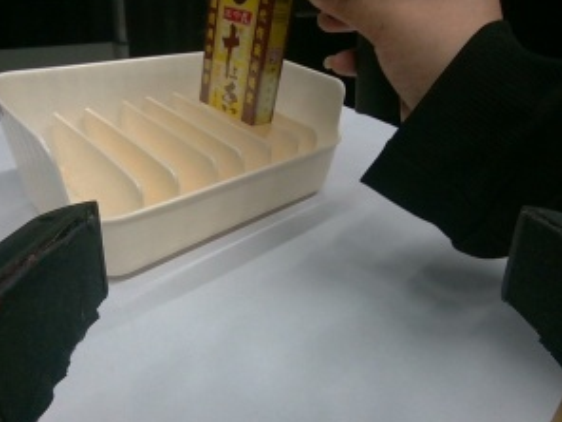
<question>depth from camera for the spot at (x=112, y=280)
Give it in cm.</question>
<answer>Its depth is about 24.9 centimeters.</answer>
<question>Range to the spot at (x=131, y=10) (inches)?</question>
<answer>Depth: 84.3 inches.</answer>
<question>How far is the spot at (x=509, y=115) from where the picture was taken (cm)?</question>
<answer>Somewhere near 18.4 centimeters.</answer>
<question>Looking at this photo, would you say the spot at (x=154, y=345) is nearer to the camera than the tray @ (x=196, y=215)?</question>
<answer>Yes</answer>
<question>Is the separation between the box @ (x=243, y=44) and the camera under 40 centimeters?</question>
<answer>Yes</answer>
